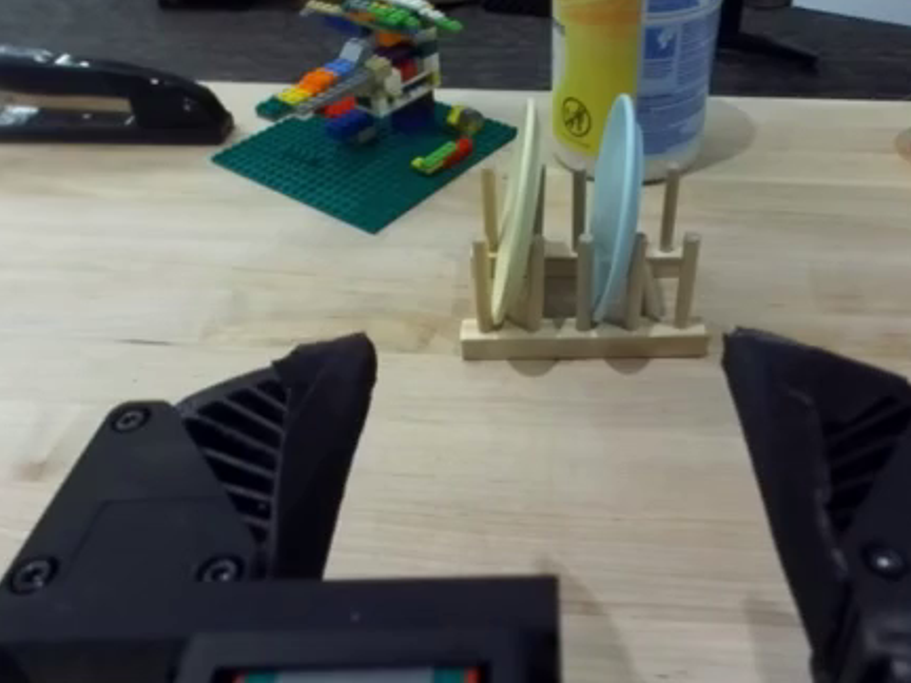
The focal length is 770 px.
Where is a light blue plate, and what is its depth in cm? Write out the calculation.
Position in the image: (616, 176)
Endpoints: (603, 320), (626, 95)
Size in pixels = sqrt((626 - 603)^2 + (320 - 95)^2) = 226 px
Physical size ≈ 10.7 cm
Depth = focal length * physical size / size in pixels = 770 * 10.7 / 226 = 36.5 cm
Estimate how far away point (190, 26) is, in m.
3.062
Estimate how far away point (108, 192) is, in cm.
52.5
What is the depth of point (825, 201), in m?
0.517
